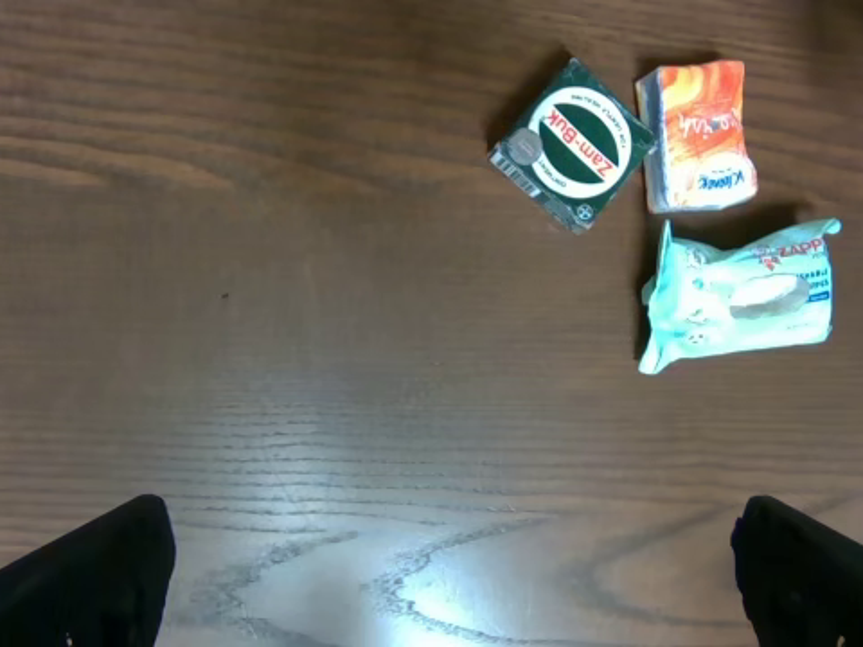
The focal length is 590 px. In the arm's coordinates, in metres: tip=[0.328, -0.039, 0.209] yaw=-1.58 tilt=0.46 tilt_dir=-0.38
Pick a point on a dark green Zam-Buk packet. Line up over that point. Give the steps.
Dark green Zam-Buk packet: at (578, 144)
Spot straight below the gripper: (373, 376)
Gap right in the image ~ 0.101 m
Gap up in the image ~ 0.121 m
Image right, in the arm's axes = (cos(yaw), sin(yaw)) = (cos(-1.58), sin(-1.58)) = (-0.009, -1.000)
Image up, in the arm's axes = (-sin(yaw), cos(yaw)) = (1.000, -0.009)
Move = gap right * image right + gap up * image up = 0.101 * (-0.009, -1.000) + 0.121 * (1.000, -0.009) = (0.120, -0.102) m
New position = tip + move = (0.328, -0.039) + (0.120, -0.102) = (0.448, -0.141) m
Length of the move = sqrt(0.120**2 + (-0.102)**2) = 0.157 m
Lined up to begin with (within 0.02 m)? 0.157 >= 0.02, so no
